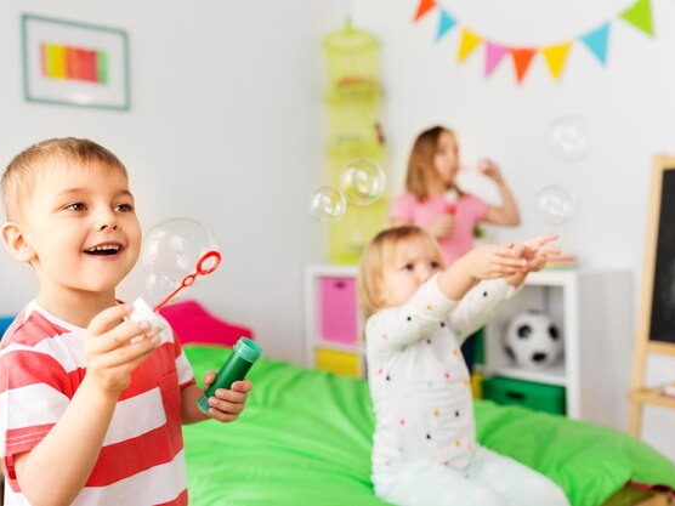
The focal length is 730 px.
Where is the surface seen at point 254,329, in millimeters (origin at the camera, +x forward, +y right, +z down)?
(3588, -412, 379)

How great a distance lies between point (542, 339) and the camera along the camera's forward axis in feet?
9.17

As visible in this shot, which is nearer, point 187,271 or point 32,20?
point 187,271

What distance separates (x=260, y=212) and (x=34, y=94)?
3.92ft

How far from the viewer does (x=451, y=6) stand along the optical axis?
135 inches

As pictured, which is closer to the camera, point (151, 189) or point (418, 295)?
point (418, 295)

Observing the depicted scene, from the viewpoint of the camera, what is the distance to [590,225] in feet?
9.72

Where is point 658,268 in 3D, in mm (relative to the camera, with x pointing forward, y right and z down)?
(2503, 1096, 54)

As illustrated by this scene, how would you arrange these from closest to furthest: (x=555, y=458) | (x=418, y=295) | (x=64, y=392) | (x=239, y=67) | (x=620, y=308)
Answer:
(x=64, y=392), (x=418, y=295), (x=555, y=458), (x=620, y=308), (x=239, y=67)

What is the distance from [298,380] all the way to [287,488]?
98cm

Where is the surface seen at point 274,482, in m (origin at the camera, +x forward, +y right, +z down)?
(1.59, -0.14, 0.50)

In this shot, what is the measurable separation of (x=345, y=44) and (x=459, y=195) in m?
1.40

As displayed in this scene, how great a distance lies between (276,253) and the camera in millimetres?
3670

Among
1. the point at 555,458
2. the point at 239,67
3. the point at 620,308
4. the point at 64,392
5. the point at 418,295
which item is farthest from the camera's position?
the point at 239,67

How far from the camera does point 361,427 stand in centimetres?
200

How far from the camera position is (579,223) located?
3.00 metres

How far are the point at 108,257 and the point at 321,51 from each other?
3.20m

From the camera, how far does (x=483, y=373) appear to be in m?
2.97

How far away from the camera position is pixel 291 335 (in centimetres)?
374

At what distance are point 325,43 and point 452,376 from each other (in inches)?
104

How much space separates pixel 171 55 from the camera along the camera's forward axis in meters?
3.28

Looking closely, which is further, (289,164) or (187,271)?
(289,164)

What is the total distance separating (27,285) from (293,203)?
141 cm
